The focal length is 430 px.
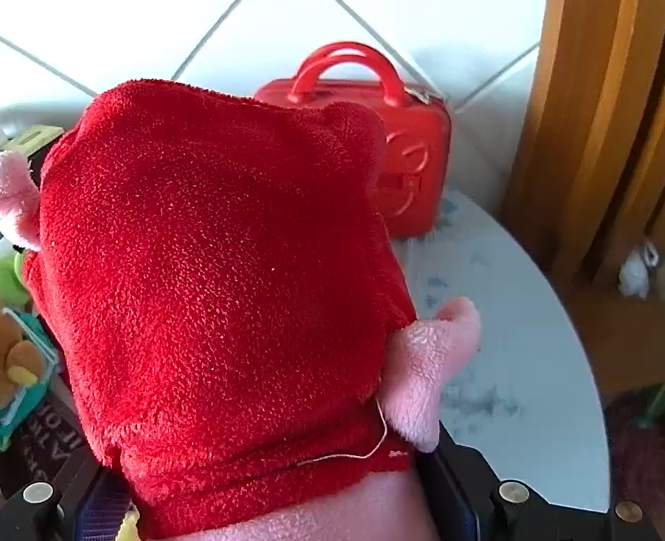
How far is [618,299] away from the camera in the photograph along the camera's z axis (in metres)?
0.891

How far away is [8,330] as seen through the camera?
0.291 m

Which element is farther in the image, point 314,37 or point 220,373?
point 314,37

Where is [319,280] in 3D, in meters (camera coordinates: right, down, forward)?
(-0.003, 0.002, 0.085)

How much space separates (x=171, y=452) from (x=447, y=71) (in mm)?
785

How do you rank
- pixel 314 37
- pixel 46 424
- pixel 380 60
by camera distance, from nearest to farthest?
pixel 46 424
pixel 380 60
pixel 314 37

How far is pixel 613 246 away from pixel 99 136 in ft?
3.291

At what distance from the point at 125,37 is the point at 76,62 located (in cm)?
11.5

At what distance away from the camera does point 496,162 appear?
83.9 cm

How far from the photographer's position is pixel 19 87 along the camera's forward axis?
2.090 feet

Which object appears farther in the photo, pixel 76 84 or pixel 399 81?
pixel 76 84

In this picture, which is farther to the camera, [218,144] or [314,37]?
[314,37]

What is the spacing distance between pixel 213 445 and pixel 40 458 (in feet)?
1.251

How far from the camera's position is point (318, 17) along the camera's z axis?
2.057 ft

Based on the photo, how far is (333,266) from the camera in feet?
0.288

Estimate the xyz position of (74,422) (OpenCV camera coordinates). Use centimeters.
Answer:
(-24.1, 14.4, 33.4)

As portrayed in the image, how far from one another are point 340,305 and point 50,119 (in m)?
0.902

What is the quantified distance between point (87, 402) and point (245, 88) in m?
0.737

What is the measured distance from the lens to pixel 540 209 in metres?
0.803

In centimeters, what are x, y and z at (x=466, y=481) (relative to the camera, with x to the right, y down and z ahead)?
(2.9, 4.3, 7.9)

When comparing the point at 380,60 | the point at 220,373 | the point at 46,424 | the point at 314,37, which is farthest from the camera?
the point at 314,37

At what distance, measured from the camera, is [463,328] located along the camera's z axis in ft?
0.302

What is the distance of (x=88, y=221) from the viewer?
0.079m
